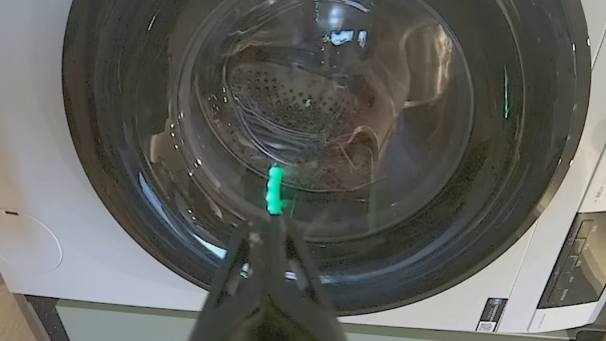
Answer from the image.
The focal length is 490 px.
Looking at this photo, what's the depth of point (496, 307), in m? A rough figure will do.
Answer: 0.61 metres
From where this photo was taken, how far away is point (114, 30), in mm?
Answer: 426 millimetres
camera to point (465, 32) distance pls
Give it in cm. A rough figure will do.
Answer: 42 centimetres
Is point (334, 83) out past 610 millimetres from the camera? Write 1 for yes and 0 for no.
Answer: 0
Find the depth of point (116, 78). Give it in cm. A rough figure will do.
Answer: 45 centimetres
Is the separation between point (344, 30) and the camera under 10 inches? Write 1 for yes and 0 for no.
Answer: 0
